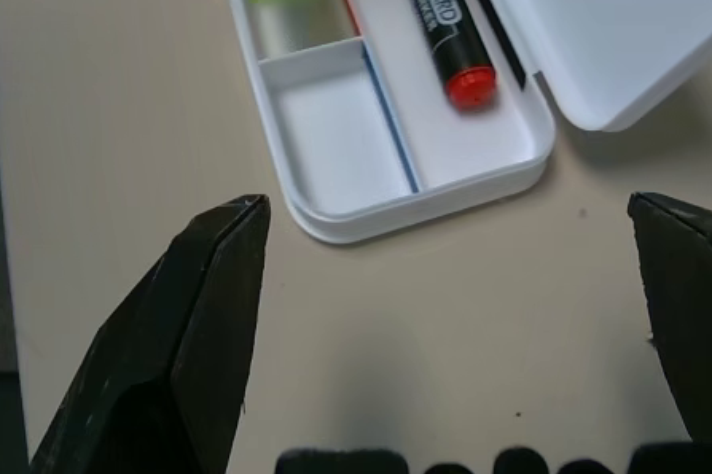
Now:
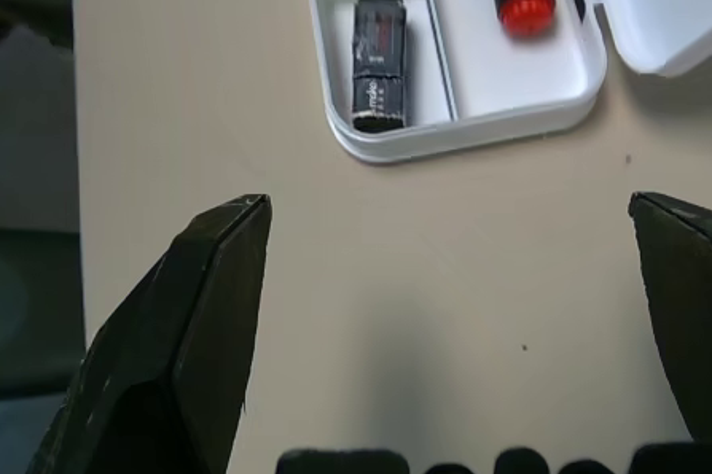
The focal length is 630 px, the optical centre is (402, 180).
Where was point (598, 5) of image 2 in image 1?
[537, 73]
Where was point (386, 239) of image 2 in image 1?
[362, 320]
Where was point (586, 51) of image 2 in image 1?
[532, 117]
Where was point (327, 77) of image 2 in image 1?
[284, 161]
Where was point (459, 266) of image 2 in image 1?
[440, 338]
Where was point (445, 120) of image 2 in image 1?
[406, 193]
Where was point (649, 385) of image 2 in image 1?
[644, 434]
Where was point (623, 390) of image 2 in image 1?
[621, 443]
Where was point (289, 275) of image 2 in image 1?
[263, 372]
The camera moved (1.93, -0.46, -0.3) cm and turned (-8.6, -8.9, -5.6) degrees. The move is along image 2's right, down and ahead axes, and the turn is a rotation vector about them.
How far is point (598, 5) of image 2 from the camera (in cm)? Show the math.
Match in image 1: (537, 73)
Lens distortion: small
Without the rotation = (537, 73) rotated by (8.6, 8.9, 5.6) degrees = (667, -15)
Parallax in x = 667 − 598 = 69 px
Pixels from centre = 667 − 402 = 265 px
Depth = (focal length × move right − pixels from centre × move ahead) ÷ parallax = (630 × 1.93 − 265 × (-0.3)) ÷ 69 = (1215.9 − (-79.5)) ÷ 69 = 1295.4 ÷ 69 = 18.8 cm
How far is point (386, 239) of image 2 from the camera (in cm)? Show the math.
Match in image 1: (362, 320)
Lens distortion: small
Without the rotation = (362, 320) rotated by (8.6, 8.9, 5.6) degrees = (451, 224)
Parallax in x = 451 − 386 = 65 px
Pixels from centre = 451 − 402 = 49 px
Depth = (focal length × move right − pixels from centre × move ahead) ÷ parallax = (630 × 1.93 − 49 × (-0.3)) ÷ 65 = (1215.9 − (-14.7)) ÷ 65 = 1230.6 ÷ 65 = 18.9 cm
